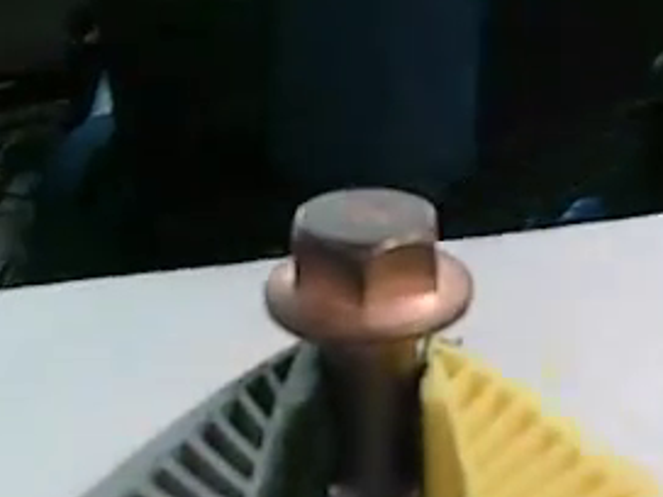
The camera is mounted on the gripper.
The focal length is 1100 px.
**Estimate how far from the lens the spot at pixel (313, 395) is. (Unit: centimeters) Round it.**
Its depth is about 11 centimeters.

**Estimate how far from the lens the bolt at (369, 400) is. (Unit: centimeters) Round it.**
The camera is 12 centimeters from the bolt at (369, 400).

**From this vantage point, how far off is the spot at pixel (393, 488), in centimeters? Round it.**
Approximately 12 centimeters.

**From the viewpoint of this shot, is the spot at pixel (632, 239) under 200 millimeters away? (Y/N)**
N

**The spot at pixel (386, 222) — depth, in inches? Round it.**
It's 4 inches away.

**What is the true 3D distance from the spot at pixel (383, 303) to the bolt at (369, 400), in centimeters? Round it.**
Approximately 1 centimeter.

